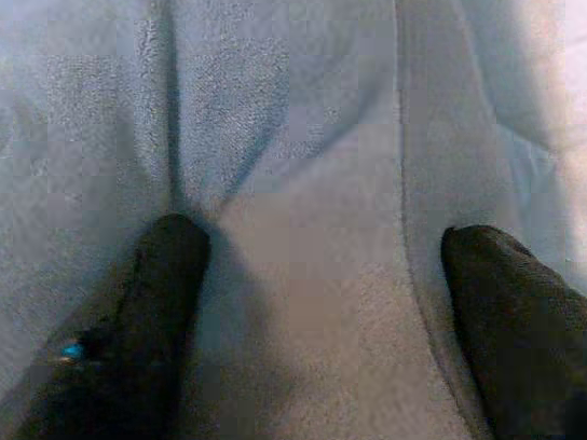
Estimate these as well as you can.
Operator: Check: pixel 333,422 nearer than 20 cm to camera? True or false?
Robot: True
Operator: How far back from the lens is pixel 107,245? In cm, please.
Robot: 9.4 cm
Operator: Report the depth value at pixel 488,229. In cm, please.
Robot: 9.3 cm
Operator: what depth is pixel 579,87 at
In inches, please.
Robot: 6.1 in
